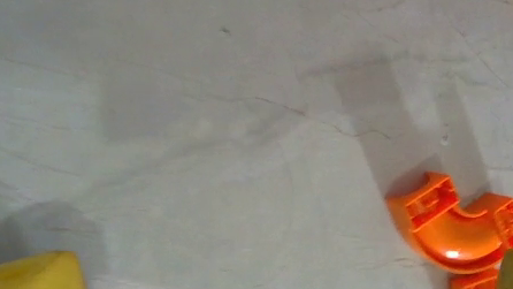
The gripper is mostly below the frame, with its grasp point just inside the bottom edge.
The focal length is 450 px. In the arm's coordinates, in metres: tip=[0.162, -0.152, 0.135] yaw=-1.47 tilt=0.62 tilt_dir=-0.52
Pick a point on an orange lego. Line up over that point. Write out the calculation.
Orange lego: at (467, 241)
Going straight down, the gripper lands at: (184, 191)
Offset right in the picture ≈ 0.148 m
Offset up in the picture ≈ -0.033 m
Picture right, in the arm's axes = (cos(yaw), sin(yaw)) = (cos(-1.47), sin(-1.47)) = (0.101, -0.995)
Picture up, in the arm's axes = (-sin(yaw), cos(yaw)) = (0.995, 0.101)
Move = offset right × picture right + offset up × picture up = 0.148 × (0.101, -0.995) + (-0.033) × (0.995, 0.101) = (-0.018, -0.151) m
Goal = tip + move = (0.162, -0.152) + (-0.018, -0.151) = (0.144, -0.303) m
Length of the move = √((-0.018)² + (-0.151)²) = 0.152 m
Already lined up (within 0.02 m)? 0.152 ≥ 0.02, so no
